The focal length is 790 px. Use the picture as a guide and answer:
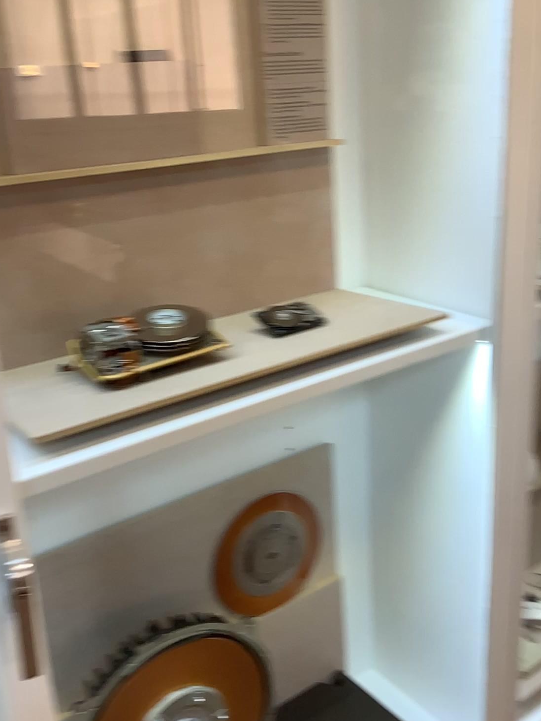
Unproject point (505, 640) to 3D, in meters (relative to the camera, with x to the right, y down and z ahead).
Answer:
(0.47, 0.55, 1.59)

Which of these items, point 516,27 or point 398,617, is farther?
point 398,617

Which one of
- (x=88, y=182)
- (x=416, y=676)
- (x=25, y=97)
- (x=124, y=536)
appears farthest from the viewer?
(x=416, y=676)

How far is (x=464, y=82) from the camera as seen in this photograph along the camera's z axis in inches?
51.4

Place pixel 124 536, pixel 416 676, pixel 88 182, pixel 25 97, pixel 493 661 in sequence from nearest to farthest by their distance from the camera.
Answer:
pixel 25 97
pixel 88 182
pixel 124 536
pixel 493 661
pixel 416 676

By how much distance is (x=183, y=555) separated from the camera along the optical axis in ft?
5.11

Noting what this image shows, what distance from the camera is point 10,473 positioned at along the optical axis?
37.3 inches

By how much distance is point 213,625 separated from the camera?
1471 millimetres

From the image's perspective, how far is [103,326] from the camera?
1.12 m

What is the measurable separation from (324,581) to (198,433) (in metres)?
0.82

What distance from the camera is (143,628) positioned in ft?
5.02

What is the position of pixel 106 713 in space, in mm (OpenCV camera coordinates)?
(-266, 573, 1316)

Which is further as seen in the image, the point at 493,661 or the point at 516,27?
the point at 493,661

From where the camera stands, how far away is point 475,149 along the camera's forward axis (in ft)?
4.24

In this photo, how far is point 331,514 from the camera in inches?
68.5

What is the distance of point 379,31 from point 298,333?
60 centimetres

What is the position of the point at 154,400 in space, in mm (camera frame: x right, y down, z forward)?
(-156, 53, 1068)

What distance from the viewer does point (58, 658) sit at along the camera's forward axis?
1430 millimetres

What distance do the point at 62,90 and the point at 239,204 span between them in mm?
366

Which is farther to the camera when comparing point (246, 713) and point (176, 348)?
point (246, 713)

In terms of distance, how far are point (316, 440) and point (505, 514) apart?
0.41 meters

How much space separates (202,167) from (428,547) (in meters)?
0.92

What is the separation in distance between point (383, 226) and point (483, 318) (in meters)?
0.31
